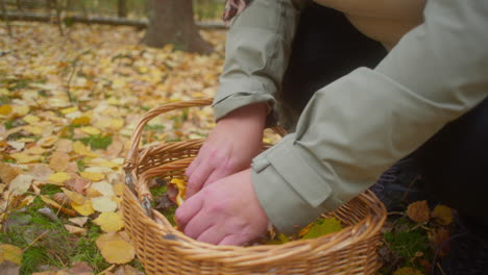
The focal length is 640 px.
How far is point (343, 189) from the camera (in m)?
0.939
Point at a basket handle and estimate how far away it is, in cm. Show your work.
Pixel: (149, 117)
Edges: (124, 163), (211, 98)
Size in the image = sqrt((211 - 124)^2 + (163 - 98)^2) = 109 px
Real size ≈ 19.1 cm
Distance = focal length * real size / size in the image = 640 * 19.1 / 109 = 112.1 cm
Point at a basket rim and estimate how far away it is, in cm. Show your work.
Pixel: (265, 251)
Edges: (129, 234), (377, 232)
Size in the image = sqrt((377 - 129)^2 + (234 - 232)^2) = 248 px
Real size ≈ 36.1 cm
Distance = focal length * real size / size in the image = 640 * 36.1 / 248 = 93.2 cm
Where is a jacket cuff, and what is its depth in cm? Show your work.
Pixel: (290, 188)
Edges: (266, 151), (312, 220)
Size in the image = sqrt((312 - 266)^2 + (220 - 151)^2) = 83 px
Real size ≈ 12.2 cm
Distance = focal length * real size / size in the image = 640 * 12.2 / 83 = 94.1 cm
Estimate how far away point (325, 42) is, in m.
1.331
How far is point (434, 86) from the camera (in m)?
0.904
